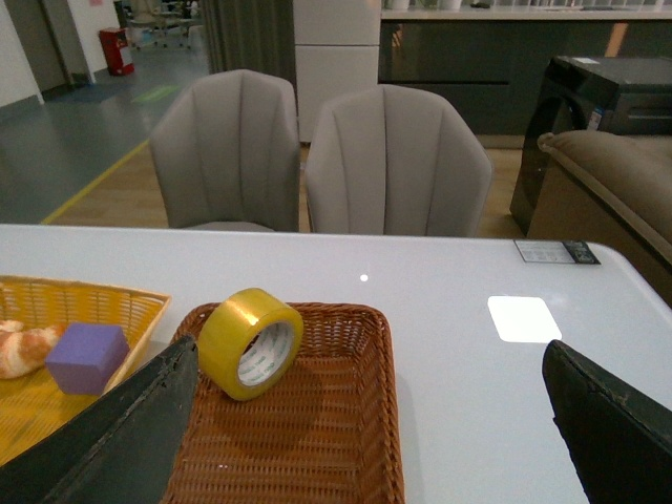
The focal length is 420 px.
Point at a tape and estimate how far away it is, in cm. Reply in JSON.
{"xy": [250, 336], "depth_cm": 41.6}
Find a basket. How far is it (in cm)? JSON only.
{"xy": [316, 440], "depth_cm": 43.4}
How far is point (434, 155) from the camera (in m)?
1.016
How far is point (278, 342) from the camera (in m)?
0.487
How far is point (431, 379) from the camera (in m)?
0.517
